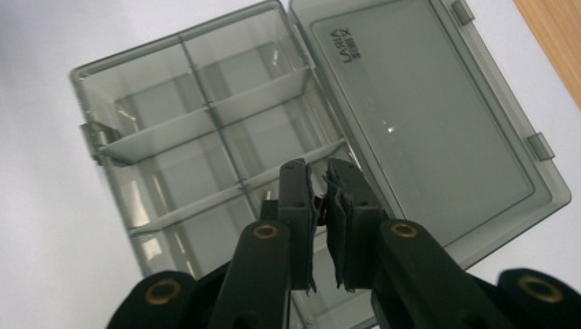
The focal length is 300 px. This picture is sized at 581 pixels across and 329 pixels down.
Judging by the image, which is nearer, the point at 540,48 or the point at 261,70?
the point at 261,70

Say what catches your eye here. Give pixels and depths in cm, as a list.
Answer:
- box [199,137]: 20.4 cm
- lid [418,129]: 21.1 cm

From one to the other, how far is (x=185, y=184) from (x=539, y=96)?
0.888 ft

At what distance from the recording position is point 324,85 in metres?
0.18

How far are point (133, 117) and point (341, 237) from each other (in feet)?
0.59

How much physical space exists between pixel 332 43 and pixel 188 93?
106 mm

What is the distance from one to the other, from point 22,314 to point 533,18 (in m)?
0.42

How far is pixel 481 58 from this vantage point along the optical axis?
223mm

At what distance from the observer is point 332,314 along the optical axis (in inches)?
7.56

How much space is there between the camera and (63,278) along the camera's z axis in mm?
185

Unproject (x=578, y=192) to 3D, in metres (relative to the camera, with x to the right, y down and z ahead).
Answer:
(0.213, 0.020, 0.217)

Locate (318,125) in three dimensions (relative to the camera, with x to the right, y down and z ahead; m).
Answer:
(0.021, -0.028, 0.212)

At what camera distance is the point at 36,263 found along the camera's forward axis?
185mm

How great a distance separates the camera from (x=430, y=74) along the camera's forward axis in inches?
8.62

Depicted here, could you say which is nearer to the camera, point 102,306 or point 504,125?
point 102,306

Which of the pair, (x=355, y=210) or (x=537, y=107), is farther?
(x=537, y=107)

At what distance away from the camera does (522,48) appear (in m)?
0.23

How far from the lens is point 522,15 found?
0.791 ft
